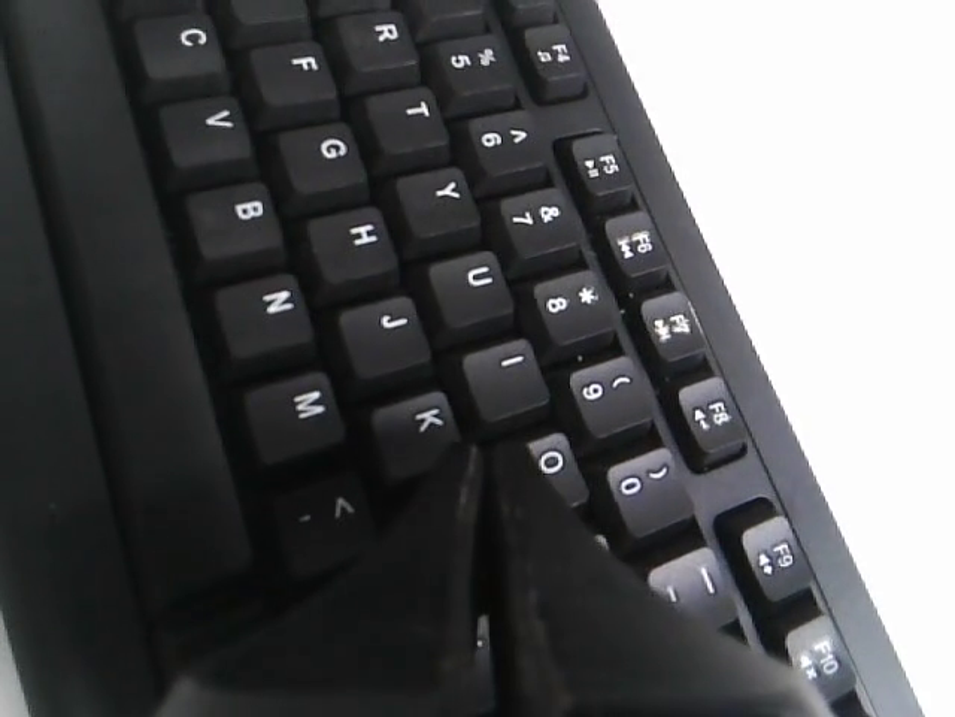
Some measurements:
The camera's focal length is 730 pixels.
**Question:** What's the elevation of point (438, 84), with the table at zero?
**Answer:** 2.3 cm

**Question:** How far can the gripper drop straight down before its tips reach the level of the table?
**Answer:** 3.1 cm

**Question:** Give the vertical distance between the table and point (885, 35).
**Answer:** 0.0 cm

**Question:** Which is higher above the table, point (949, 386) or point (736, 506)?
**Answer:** point (736, 506)

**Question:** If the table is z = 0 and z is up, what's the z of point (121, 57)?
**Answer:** 2.0 cm

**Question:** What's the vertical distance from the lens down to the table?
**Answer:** 15.1 cm

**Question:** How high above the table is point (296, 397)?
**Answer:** 2.3 cm

